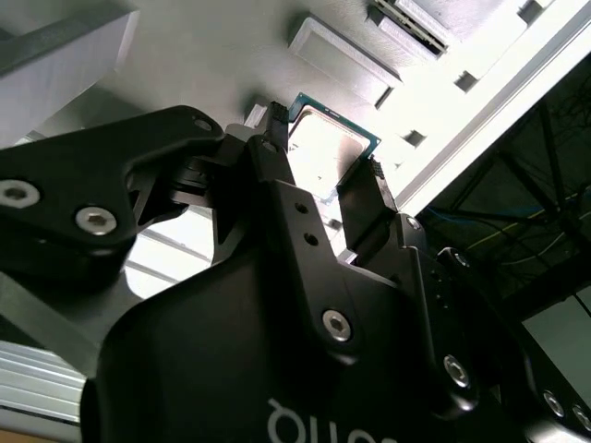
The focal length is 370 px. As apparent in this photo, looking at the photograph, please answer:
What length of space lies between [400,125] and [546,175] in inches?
47.69

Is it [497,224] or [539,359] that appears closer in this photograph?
[539,359]

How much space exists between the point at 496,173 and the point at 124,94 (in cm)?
121.4

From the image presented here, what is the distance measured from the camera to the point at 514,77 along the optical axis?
0.639 feet

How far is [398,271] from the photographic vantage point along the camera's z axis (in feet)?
0.348

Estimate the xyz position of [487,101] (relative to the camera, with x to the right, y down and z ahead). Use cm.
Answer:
(10.9, -6.7, 20.4)

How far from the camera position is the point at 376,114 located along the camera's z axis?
0.203m

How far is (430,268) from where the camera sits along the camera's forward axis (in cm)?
10.3

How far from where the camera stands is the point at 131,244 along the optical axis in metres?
0.066

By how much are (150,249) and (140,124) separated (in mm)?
202

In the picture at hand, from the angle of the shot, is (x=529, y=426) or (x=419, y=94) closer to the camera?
(x=529, y=426)

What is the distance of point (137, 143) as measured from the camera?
8.7 centimetres

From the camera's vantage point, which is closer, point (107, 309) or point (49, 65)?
point (107, 309)

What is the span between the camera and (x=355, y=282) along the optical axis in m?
0.090

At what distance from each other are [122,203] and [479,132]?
0.207m

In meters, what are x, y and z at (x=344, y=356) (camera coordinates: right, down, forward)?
(0.009, 0.024, 0.063)

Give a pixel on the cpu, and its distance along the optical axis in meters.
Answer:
[331, 149], 0.153 meters

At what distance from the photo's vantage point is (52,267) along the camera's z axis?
0.061m
